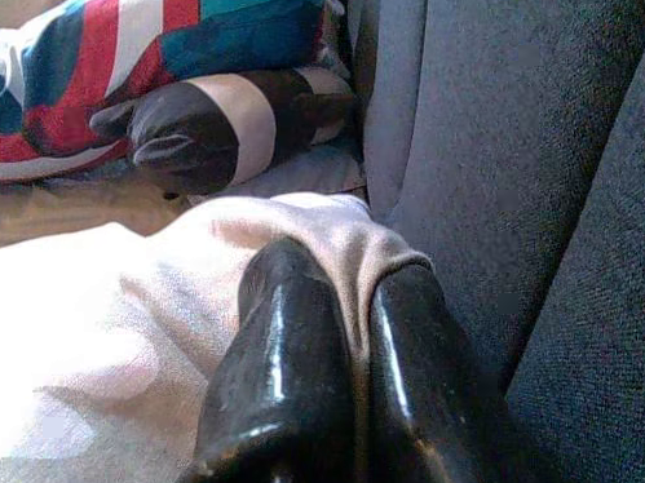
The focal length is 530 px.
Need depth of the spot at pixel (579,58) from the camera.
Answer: About 154 mm.
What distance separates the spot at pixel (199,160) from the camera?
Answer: About 604 mm.
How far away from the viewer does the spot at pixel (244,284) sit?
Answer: About 89 mm.
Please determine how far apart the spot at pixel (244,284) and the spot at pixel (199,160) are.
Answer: About 542 mm.
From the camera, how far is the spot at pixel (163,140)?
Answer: About 586 mm.
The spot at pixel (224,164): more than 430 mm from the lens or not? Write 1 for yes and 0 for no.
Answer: 1
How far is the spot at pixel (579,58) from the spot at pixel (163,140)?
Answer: About 507 mm.
